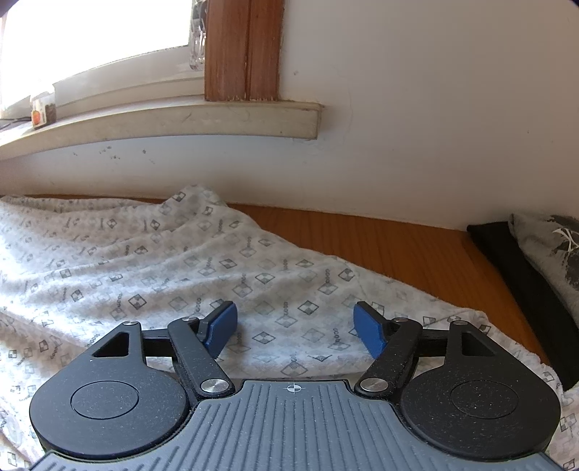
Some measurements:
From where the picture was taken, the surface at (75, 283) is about 15.1 cm away.
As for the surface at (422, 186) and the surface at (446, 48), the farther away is the surface at (422, 186).
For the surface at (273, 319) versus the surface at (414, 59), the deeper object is the surface at (414, 59).
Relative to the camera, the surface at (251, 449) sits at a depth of 3.8 cm.
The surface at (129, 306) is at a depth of 14.3 cm.
